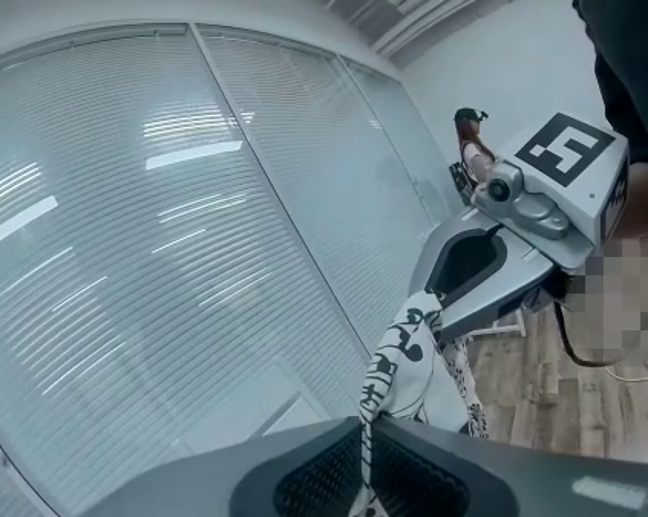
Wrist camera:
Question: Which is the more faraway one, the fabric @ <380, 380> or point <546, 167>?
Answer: Point <546, 167>

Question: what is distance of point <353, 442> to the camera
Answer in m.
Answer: Roughly 0.076m

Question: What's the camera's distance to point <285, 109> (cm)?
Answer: Roughly 107.5cm

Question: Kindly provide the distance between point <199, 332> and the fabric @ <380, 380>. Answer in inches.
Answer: Roughly 25.0in

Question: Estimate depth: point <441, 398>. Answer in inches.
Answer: Roughly 3.9in

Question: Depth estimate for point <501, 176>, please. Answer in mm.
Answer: Roughly 136mm

